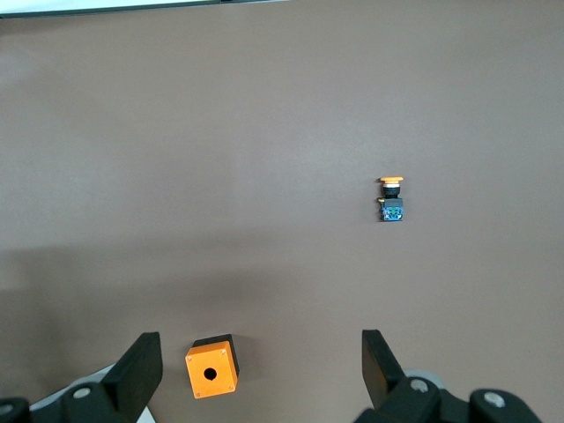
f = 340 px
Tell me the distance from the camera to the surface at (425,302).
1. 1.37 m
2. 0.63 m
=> 2
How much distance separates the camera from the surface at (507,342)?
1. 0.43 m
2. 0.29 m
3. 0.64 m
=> 3
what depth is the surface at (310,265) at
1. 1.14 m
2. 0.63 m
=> 2
